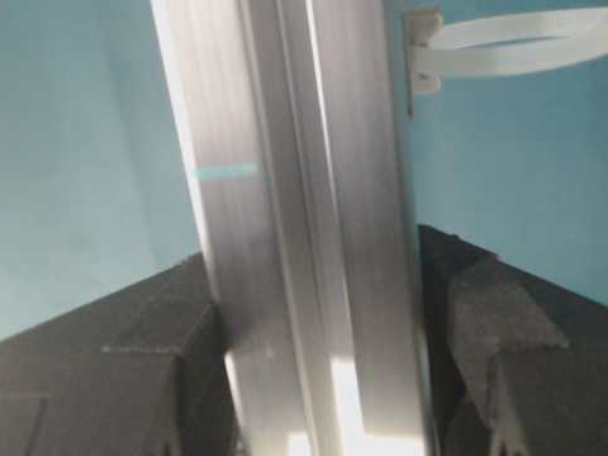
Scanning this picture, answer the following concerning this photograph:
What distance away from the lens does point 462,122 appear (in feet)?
1.482

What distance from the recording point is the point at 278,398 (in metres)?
0.116

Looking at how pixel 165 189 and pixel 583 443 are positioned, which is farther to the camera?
pixel 165 189

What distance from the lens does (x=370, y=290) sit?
0.362ft

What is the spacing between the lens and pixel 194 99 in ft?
0.342

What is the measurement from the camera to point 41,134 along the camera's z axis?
0.477 m

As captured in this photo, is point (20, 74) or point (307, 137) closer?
point (307, 137)

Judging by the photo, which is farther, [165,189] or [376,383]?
[165,189]

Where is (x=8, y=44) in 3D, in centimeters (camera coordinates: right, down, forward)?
(-16.3, -10.1, 45.7)

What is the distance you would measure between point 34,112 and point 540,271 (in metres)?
0.307

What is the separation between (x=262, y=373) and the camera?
0.115m

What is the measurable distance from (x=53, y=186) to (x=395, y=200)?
0.416 m

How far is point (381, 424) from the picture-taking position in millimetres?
117

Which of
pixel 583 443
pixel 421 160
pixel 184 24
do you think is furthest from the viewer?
pixel 421 160

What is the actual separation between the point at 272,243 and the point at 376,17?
0.032 metres

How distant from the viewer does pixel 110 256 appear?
50.5 centimetres

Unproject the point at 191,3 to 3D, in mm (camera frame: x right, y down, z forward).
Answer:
(-14, -27, 100)

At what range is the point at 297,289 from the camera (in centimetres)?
11.1

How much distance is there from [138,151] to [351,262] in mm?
385

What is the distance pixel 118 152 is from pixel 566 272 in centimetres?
27.1

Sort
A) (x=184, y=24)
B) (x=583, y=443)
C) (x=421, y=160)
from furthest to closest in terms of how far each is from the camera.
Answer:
(x=421, y=160) → (x=184, y=24) → (x=583, y=443)

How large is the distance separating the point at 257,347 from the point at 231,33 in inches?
1.67

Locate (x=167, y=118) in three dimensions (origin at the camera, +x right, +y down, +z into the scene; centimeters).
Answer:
(-7.7, -6.2, 46.8)
